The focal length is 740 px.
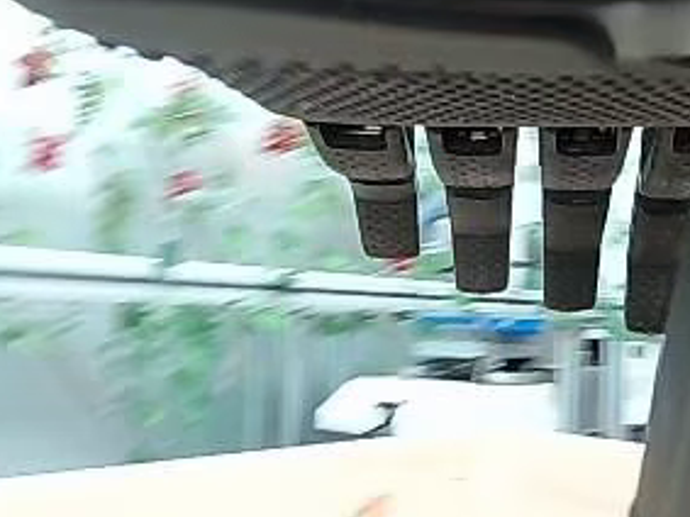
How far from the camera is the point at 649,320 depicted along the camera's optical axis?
142mm

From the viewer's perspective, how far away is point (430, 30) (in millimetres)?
61

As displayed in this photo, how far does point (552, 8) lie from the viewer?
0.057 m

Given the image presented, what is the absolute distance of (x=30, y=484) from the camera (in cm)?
30.5

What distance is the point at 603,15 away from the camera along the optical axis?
57mm

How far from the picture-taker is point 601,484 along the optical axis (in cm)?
35.0

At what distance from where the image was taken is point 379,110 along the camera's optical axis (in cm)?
9.1

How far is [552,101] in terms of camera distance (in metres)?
0.079

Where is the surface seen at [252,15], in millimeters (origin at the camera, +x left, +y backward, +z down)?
(7, -64, -19)

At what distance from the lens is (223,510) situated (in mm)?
332
